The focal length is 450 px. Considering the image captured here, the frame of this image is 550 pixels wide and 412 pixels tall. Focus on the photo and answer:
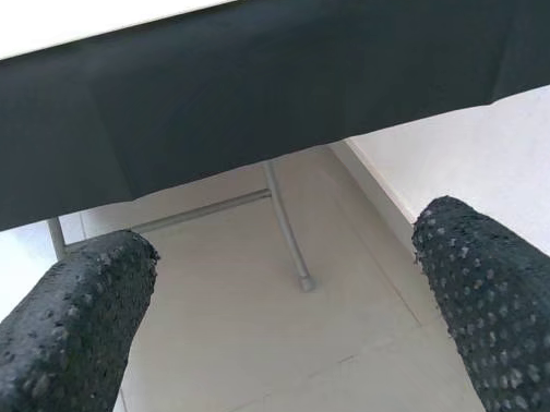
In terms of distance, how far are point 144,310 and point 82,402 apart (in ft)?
0.094

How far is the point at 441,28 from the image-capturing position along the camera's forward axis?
1.012 feet

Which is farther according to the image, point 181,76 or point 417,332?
point 417,332

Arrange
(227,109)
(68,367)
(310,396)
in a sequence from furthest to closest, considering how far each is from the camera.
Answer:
(310,396)
(227,109)
(68,367)

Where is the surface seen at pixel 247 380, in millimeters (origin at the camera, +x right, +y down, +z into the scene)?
(-53, 342, 856)

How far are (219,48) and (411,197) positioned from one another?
0.762 m

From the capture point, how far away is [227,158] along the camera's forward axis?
1.179 ft

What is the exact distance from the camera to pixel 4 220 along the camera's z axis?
35.8cm

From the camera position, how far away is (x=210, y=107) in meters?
0.307

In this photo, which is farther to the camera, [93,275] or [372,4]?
[372,4]

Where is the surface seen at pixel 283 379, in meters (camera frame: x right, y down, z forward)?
(0.017, 0.340, 0.858)

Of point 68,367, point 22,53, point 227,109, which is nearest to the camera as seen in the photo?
point 68,367

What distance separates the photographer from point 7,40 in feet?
0.735

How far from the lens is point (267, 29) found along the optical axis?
0.891 ft

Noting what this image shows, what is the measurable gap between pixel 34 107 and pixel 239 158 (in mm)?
157

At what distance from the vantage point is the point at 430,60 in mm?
329

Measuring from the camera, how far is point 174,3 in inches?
9.46

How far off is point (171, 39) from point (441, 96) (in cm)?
22.6

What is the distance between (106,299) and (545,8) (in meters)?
0.369

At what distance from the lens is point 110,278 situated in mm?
75

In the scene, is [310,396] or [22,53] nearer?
[22,53]

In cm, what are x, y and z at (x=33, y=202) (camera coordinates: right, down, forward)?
(-19.5, -0.3, 34.5)

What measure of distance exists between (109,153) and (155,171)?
4.2 centimetres
